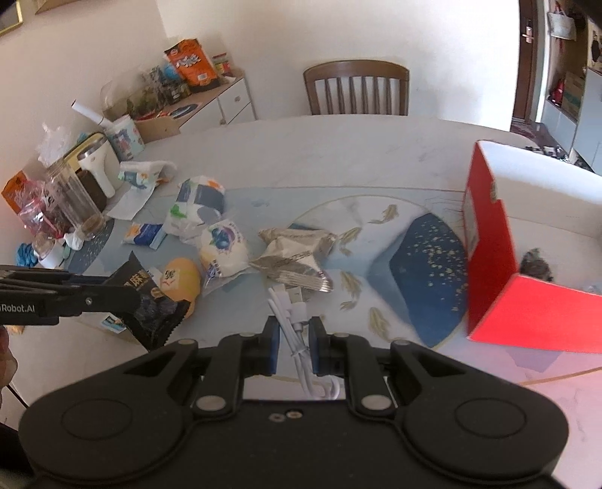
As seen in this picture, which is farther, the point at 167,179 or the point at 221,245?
the point at 167,179

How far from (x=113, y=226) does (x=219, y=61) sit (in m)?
0.97

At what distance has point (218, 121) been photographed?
0.96m

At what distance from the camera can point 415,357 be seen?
0.251ft

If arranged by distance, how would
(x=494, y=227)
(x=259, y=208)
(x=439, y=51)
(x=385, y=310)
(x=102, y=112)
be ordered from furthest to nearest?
1. (x=439, y=51)
2. (x=102, y=112)
3. (x=259, y=208)
4. (x=385, y=310)
5. (x=494, y=227)

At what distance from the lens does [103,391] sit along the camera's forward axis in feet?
0.17

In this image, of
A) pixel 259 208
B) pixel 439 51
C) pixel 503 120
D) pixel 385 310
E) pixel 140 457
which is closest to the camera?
pixel 140 457

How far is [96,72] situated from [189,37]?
55.3cm

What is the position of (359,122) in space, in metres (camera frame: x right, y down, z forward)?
(0.146, -0.306, 0.571)

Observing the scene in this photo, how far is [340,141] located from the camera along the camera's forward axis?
522mm

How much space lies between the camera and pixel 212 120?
92.5 cm

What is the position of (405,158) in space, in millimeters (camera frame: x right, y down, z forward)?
(197, -176, 449)

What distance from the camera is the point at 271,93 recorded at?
46.57 inches

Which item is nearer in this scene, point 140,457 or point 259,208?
point 140,457

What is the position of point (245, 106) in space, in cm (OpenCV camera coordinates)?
(-22.8, -70.7, 116.8)

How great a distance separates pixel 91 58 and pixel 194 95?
0.49m

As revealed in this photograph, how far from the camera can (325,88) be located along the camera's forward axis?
1088 mm

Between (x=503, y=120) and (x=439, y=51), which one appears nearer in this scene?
(x=439, y=51)

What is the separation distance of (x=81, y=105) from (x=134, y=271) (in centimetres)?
72.0

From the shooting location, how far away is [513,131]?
187.2 centimetres

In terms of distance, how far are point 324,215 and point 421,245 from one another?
139mm

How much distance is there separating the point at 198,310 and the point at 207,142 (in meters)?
0.49

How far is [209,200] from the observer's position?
40.7 cm
